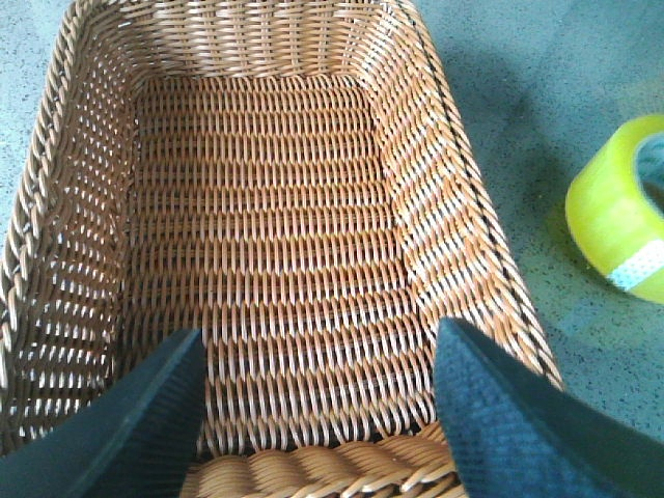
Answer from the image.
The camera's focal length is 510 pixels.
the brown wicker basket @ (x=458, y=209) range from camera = 28.6 cm
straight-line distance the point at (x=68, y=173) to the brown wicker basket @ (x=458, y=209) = 21.6 cm
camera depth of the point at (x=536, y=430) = 6.8 cm
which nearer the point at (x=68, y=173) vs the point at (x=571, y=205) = the point at (x=68, y=173)
